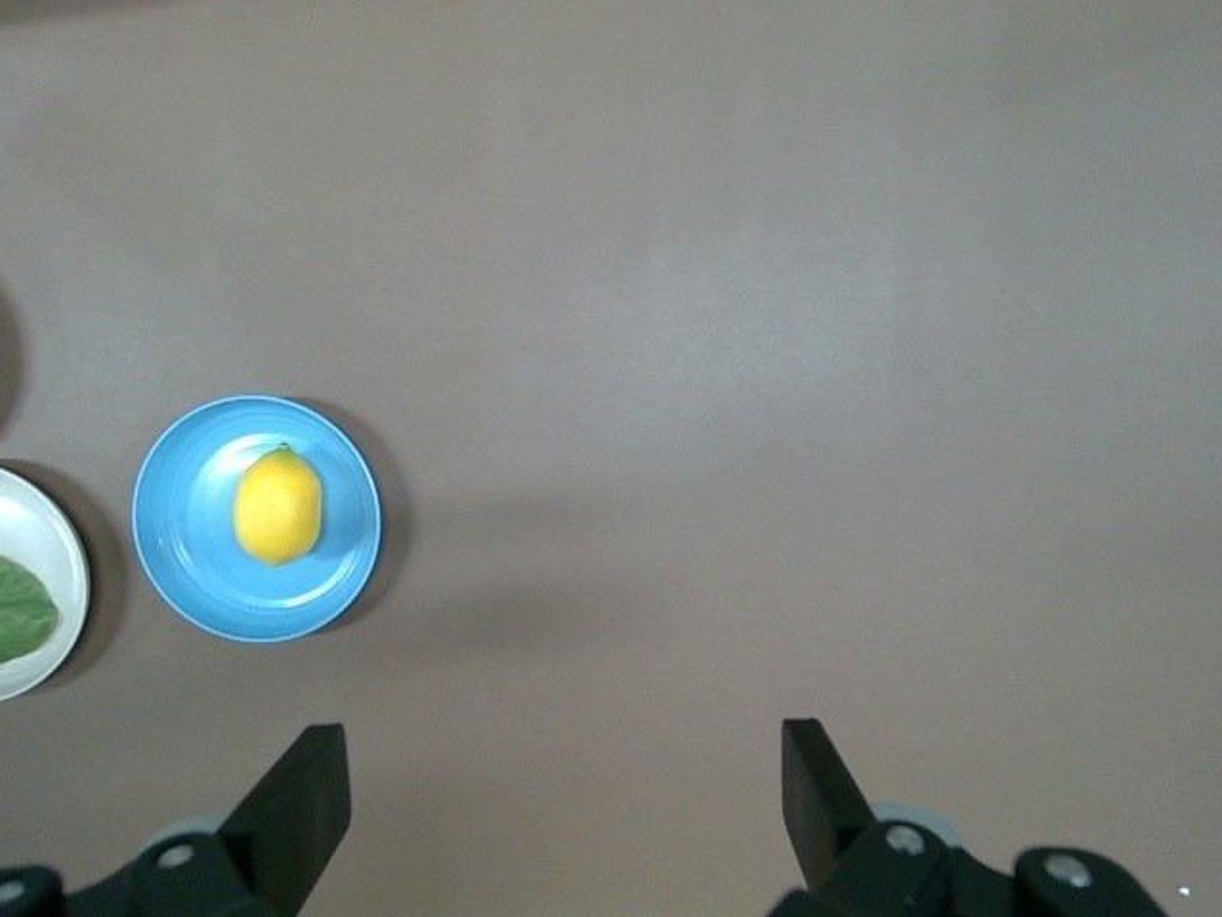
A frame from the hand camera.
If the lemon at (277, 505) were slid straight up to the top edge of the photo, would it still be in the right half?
no

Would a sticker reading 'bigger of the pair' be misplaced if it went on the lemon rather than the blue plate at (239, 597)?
yes

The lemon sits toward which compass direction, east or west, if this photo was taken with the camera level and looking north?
west

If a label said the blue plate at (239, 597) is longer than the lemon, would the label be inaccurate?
no

